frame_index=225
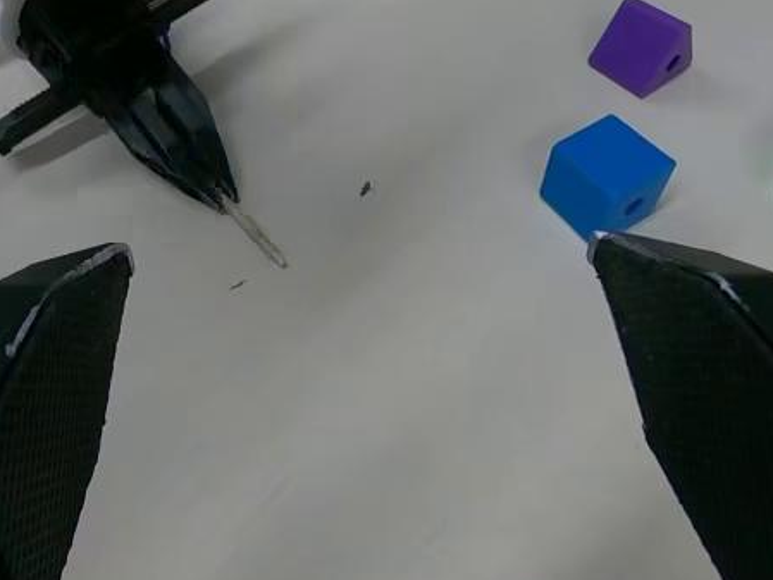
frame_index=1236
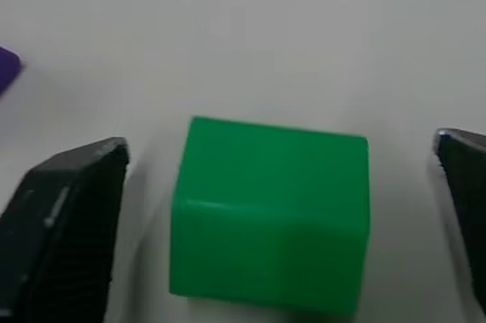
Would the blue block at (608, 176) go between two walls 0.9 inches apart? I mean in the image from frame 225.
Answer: no
